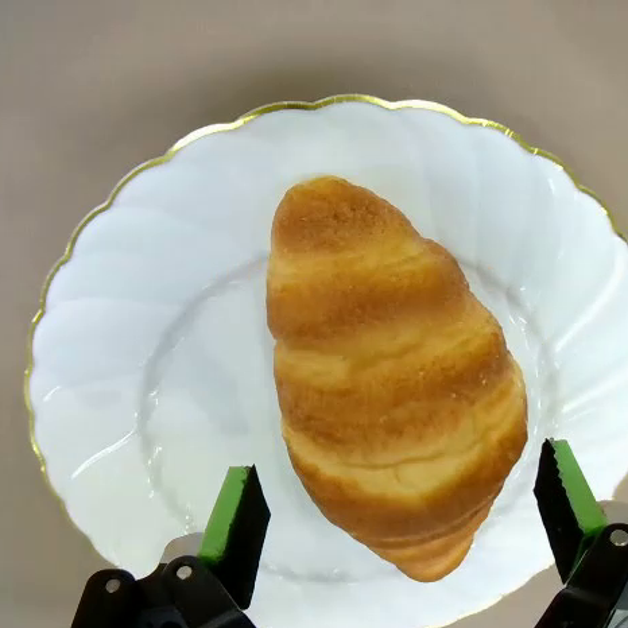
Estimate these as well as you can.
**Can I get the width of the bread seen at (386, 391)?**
Best guess: 64 millimetres.

